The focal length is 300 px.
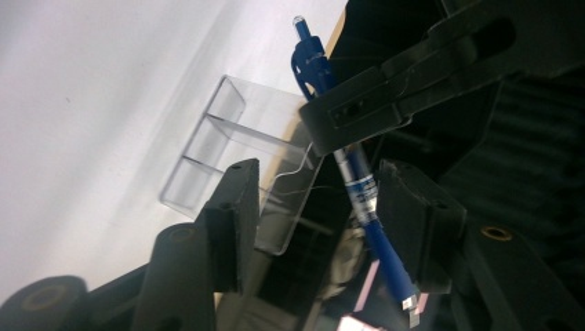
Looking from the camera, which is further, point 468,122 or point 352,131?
point 468,122

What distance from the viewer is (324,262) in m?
1.17

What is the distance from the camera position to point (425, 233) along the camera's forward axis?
67 mm

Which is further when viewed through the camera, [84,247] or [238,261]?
[84,247]

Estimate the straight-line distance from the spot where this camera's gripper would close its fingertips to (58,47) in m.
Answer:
0.14

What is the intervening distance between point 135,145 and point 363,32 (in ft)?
4.79

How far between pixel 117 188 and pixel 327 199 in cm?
157.6

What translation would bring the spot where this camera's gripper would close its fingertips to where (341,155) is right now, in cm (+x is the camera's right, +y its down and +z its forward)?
(1.3, -1.1, 2.0)

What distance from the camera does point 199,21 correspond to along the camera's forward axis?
217mm

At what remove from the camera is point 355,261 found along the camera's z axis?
1.18m

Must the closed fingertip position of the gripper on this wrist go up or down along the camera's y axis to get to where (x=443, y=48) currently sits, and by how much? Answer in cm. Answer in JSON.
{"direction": "up", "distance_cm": 4.3}

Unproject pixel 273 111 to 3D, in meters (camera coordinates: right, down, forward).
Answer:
(-0.015, -0.044, 0.246)

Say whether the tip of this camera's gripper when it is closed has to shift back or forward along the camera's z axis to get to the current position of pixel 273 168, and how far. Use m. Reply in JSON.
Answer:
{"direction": "forward", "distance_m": 0.118}

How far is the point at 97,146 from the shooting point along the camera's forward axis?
0.18 metres

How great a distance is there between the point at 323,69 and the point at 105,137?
137mm

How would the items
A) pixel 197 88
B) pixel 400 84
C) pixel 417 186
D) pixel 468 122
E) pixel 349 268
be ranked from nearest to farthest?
pixel 417 186, pixel 400 84, pixel 197 88, pixel 349 268, pixel 468 122

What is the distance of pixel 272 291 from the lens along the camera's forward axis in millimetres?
1768

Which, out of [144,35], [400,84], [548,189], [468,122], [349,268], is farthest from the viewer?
[548,189]

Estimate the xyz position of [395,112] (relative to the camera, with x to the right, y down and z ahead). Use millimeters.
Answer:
(38, -19, 109)

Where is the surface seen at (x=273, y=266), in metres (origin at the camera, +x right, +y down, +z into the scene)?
(-0.107, 0.606, 1.778)

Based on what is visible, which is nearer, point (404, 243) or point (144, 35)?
point (404, 243)

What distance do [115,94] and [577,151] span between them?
7.626ft

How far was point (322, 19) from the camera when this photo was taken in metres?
0.44

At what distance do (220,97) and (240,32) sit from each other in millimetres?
62

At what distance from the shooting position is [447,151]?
5.882 ft

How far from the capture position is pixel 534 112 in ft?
5.87

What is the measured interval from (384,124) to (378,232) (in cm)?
5.1
